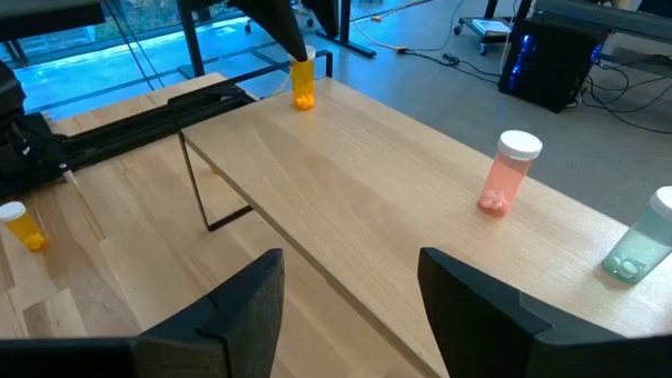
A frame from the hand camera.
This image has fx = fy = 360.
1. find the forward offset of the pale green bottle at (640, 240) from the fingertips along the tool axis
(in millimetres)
99 mm
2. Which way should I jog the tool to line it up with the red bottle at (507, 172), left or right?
right
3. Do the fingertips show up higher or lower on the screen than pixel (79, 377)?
higher
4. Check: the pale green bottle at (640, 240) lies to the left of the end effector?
nope
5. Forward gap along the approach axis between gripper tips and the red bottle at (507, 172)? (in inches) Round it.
6 in
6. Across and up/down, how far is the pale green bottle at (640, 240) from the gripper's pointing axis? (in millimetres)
right 182 mm / down 44 mm
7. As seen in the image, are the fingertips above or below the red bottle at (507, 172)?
below
